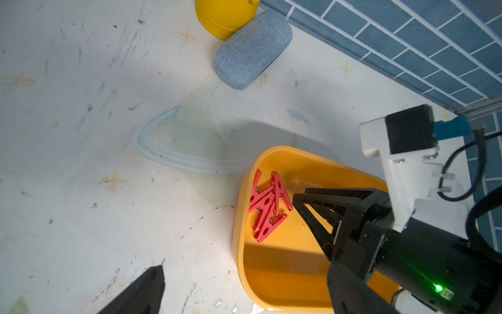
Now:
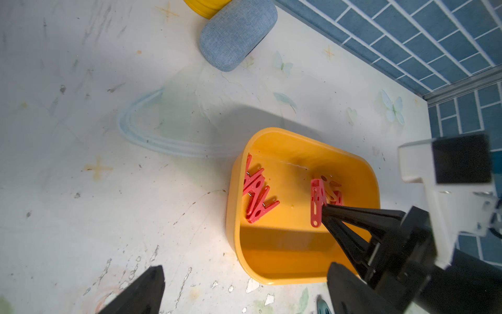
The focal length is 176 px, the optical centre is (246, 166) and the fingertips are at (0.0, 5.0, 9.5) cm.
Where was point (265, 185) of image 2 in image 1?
[274, 202]
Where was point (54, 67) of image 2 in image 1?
[84, 88]
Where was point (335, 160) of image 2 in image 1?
[350, 179]
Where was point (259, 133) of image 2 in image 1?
[269, 150]
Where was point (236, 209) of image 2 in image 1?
[241, 224]
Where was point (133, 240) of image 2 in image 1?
[141, 252]
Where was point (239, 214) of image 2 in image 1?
[244, 230]
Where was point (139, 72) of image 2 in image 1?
[157, 92]
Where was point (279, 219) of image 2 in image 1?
[288, 238]
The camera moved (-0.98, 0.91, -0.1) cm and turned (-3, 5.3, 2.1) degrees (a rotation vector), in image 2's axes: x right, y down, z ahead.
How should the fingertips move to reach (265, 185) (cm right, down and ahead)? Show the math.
In image 1: (274, 202)
Lens distortion: small
Without the rotation = (274, 202) rotated by (3, -5.3, -2.1) degrees = (258, 191)
Shift in x = 258 - 265 = -7 px, too small to triangulate
Depth by eye ≈ 26.9 cm
Right of the camera ≈ 3.0 cm
Down from the camera ≈ 2.7 cm
Offset = (right, down, depth) - fingertips = (3.0, 2.7, 26.9) - (0.0, 5.0, 9.5) = (3.0, -2.3, 17.4) cm
Between the fingers? no
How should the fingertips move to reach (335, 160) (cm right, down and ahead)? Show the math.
In image 1: (350, 179)
Lens distortion: small
Without the rotation = (350, 179) rotated by (3, -5.3, -2.1) degrees = (329, 166)
Shift in x = 329 - 335 = -6 px, too small to triangulate
Depth by eye ≈ 28.3 cm
Right of the camera = (x - centre x) * depth / focal length = (335 - 246) * 28.3 / 176 = 14.3 cm
Down from the camera = (y - centre y) * depth / focal length = (160 - 166) * 28.3 / 176 = -1.0 cm
Offset = (right, down, depth) - fingertips = (14.3, -1.0, 28.3) - (0.0, 5.0, 9.5) = (14.3, -6.0, 18.8) cm
Between the fingers? no
